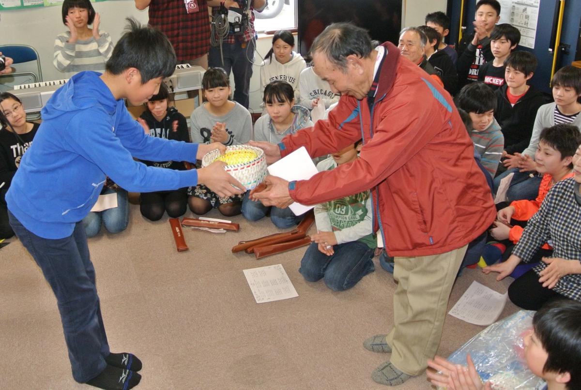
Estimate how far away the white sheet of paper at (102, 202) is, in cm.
349.4
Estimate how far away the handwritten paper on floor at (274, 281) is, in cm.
292.8
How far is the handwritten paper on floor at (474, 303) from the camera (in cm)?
271.5
